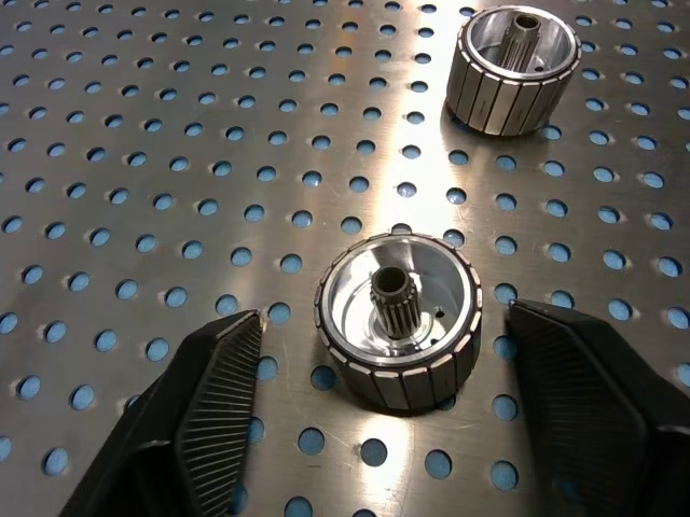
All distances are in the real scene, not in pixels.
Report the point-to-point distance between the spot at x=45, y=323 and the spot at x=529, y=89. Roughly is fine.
Taking depth into account, the spot at x=45, y=323 and the spot at x=529, y=89 are 6 inches apart.

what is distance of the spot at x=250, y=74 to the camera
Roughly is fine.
The spot at x=250, y=74 appears at a camera distance of 6 inches.

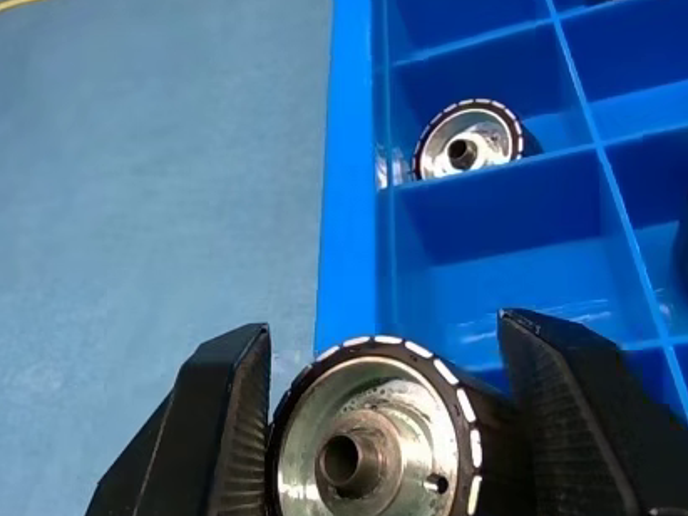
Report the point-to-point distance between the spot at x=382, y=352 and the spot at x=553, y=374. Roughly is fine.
Taking depth into account, the spot at x=382, y=352 and the spot at x=553, y=374 are 1 inch apart.

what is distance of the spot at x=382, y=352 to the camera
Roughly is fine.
The spot at x=382, y=352 appears at a camera distance of 4 inches.

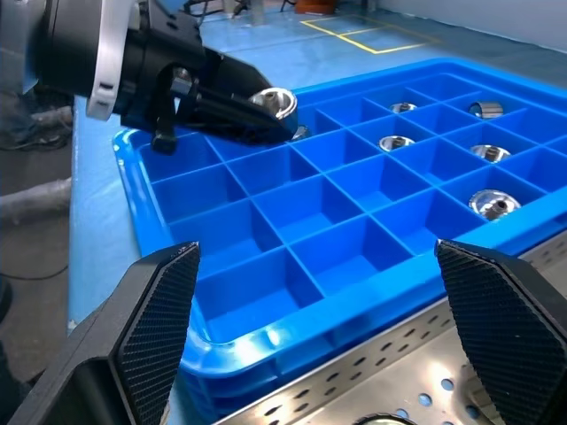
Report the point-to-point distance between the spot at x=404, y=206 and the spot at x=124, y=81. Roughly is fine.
Taking depth into account, the spot at x=404, y=206 and the spot at x=124, y=81 are 7 inches apart.

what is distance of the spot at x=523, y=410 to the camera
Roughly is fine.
The spot at x=523, y=410 appears at a camera distance of 3 inches.

